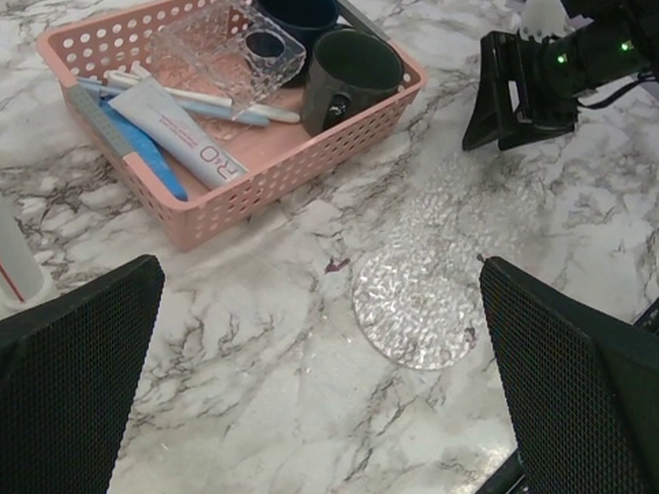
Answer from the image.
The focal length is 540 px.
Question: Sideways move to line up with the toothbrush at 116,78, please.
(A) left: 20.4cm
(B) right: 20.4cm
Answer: (A) left: 20.4cm

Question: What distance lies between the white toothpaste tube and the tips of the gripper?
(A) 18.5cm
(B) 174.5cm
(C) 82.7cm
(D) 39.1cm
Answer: (D) 39.1cm

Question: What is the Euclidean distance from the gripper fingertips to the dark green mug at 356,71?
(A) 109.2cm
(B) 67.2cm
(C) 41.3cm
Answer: (C) 41.3cm

